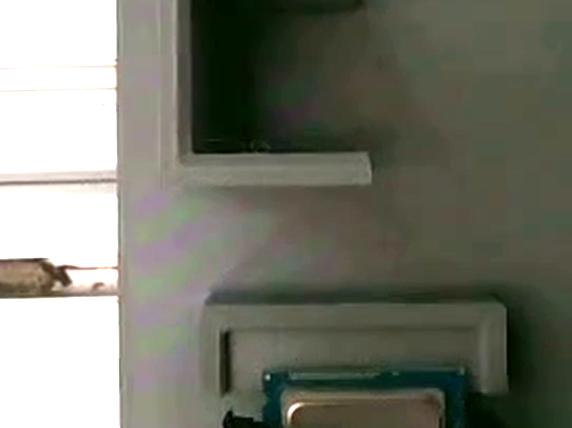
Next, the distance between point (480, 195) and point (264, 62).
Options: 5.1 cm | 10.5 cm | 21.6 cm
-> 5.1 cm
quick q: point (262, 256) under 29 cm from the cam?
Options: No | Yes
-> Yes
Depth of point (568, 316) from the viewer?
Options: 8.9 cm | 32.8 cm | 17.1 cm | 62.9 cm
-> 17.1 cm
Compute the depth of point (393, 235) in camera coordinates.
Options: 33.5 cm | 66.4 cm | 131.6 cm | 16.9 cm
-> 16.9 cm
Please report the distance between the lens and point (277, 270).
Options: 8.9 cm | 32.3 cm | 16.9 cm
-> 16.9 cm
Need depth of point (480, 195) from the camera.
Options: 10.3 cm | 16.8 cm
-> 16.8 cm
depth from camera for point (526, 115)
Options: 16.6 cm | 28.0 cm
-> 16.6 cm
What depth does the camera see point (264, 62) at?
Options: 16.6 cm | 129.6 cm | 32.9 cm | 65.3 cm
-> 16.6 cm
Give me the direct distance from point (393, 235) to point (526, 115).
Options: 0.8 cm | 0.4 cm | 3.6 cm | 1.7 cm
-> 3.6 cm
